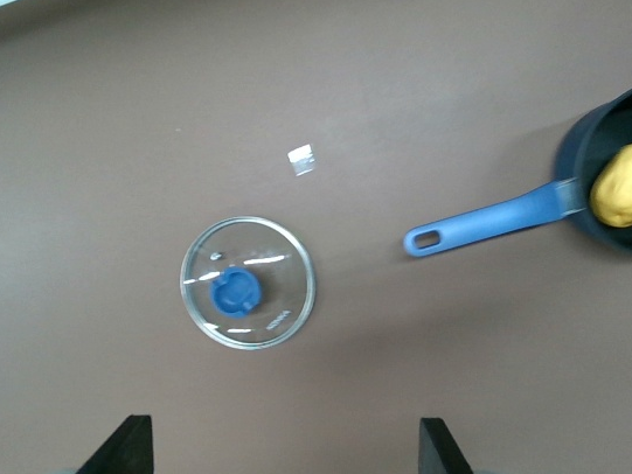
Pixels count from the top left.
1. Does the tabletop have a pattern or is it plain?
It's a plain, smooth grey-brown surface with no obvious pattern.
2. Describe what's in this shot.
A wrist-camera view of a grey-brown surface with a round glass lid with a blue knob, a small shiny scrap, and a blue-handled pan holding something yellow, partly cut off at the right.
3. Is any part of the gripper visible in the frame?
Yes, two dark gripper fingers show at the bottom edge.
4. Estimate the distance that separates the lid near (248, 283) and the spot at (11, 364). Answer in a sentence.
That's roughly 391mm.
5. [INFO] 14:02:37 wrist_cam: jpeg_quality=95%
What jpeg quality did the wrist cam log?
It logged a jpeg quality of 95%.
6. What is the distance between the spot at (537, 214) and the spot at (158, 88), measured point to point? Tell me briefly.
Straight line: 460mm.
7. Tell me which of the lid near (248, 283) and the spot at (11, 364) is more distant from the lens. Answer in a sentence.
The spot at (11, 364), it's more distant.
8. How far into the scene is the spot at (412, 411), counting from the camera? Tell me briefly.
About 560mm from the camera.
